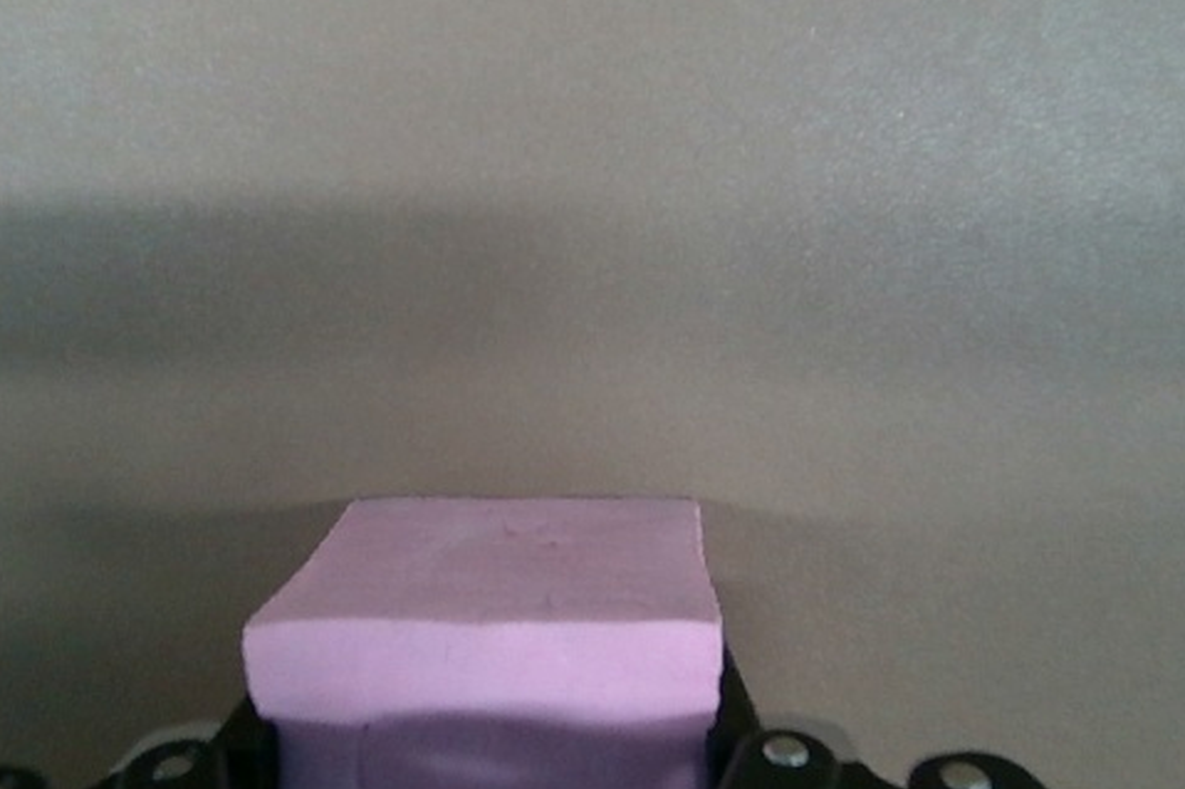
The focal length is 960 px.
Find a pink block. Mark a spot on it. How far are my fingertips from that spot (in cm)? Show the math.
Where the fingertips would meet: at (509, 656), depth ≈ 16.4 cm
Pink block: at (486, 676), depth ≈ 11.7 cm
Ahead = object depth − fingertip depth = 11.7 − 16.4 = -4.7 cm
Right of the fingertips ≈ 0.0 cm
Down from the fingertips ≈ -1.4 cm
Total distance = √(ahead² + right² + down²) = √((-4.7)² + 0.0² + (-1.4)²) = 4.9 cm
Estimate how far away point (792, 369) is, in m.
0.17
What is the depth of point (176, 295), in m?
0.17
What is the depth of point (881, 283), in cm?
16.9
